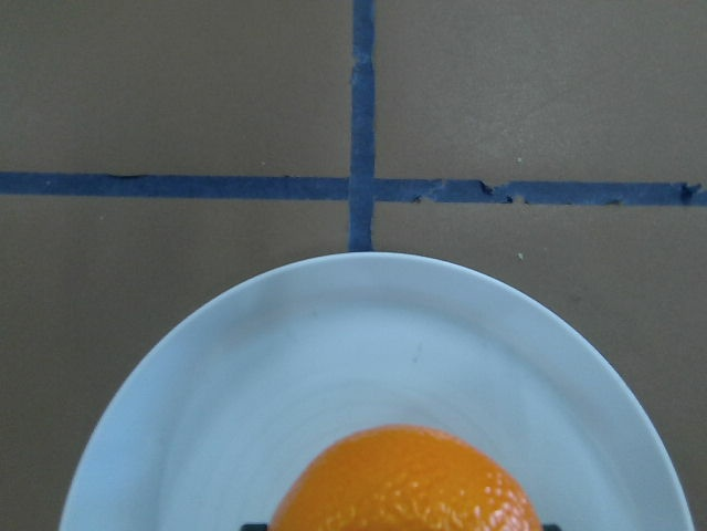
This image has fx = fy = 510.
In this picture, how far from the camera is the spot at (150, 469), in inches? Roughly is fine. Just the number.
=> 7
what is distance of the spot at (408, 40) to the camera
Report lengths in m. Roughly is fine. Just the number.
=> 0.22
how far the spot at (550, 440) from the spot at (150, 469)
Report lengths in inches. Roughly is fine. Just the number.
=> 5
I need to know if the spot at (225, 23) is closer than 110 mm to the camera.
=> No
